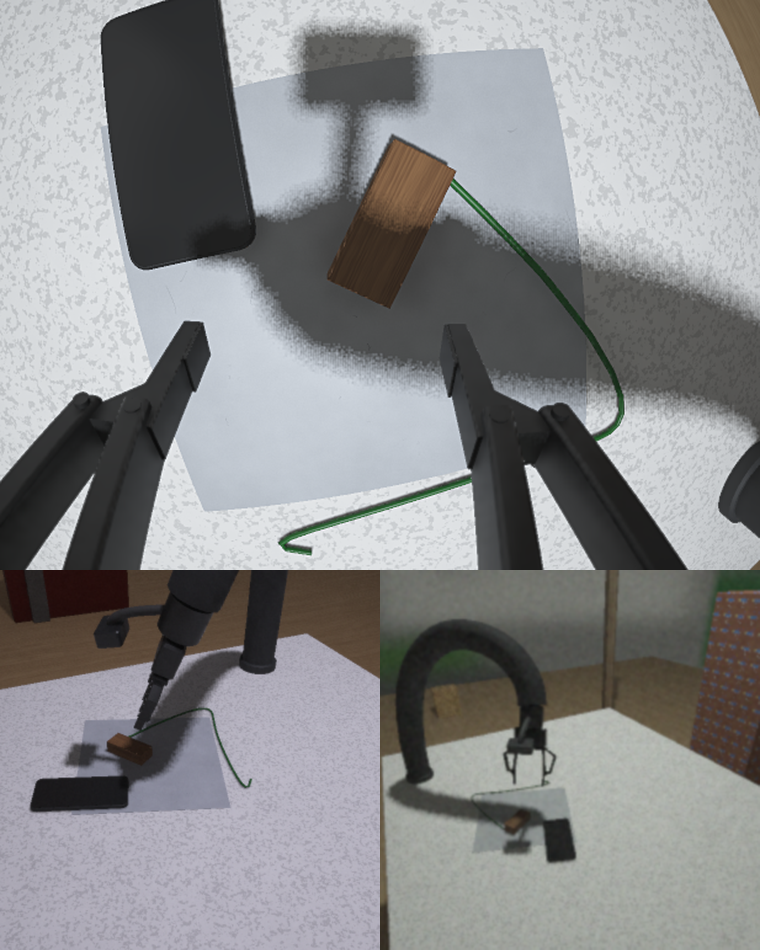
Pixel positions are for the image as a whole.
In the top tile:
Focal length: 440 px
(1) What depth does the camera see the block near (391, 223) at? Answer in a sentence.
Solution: The block near (391, 223) sits about 20.8 cm away.
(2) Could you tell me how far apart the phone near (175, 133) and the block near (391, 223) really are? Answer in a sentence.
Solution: My estimate is 12.2 cm.
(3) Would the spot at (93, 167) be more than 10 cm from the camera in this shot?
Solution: Yes.
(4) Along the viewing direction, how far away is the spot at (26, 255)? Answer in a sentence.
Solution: The spot at (26, 255) sits about 20.8 cm away.
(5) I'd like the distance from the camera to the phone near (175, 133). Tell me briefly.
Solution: 20.2 cm or so.
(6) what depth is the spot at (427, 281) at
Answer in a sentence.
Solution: I'd estimate 23.9 cm.
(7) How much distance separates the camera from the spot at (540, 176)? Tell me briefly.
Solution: Roughly 23.7 cm.
